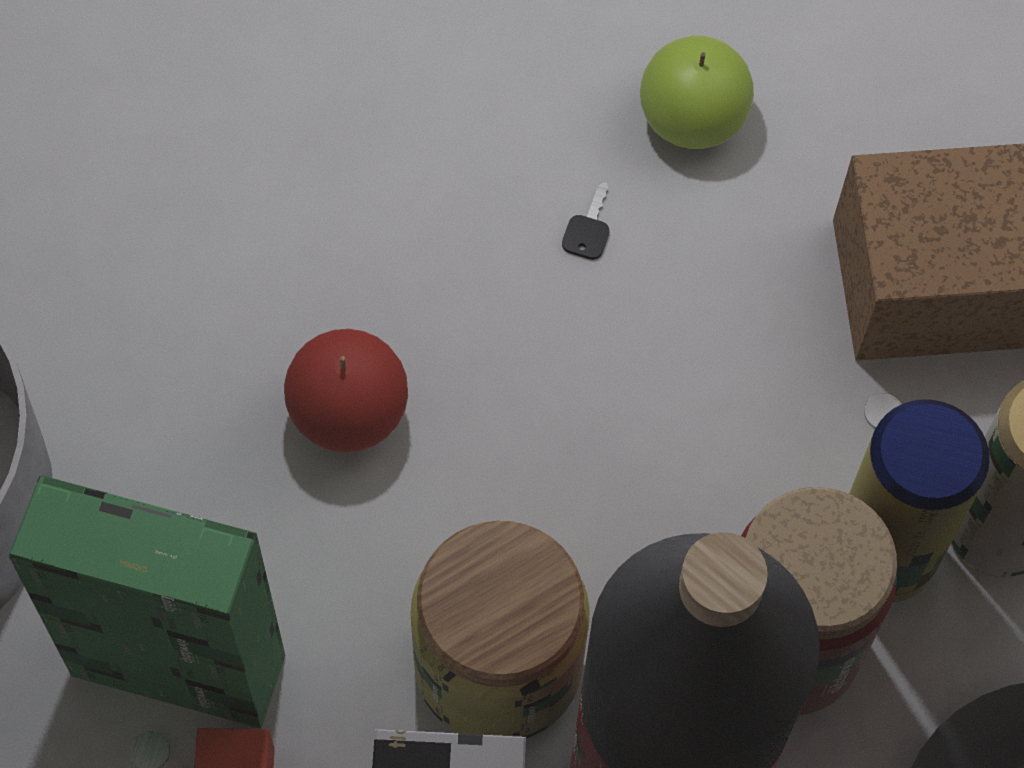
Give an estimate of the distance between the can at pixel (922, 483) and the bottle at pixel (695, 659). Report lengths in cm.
22.1 cm.
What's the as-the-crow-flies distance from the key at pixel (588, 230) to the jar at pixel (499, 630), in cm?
27.3 cm.
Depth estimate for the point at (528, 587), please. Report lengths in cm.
105.4 cm.
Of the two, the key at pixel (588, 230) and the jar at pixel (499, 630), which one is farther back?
The key.
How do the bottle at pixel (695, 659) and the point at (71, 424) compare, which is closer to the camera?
The bottle at pixel (695, 659).
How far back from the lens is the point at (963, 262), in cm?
115.7 cm.
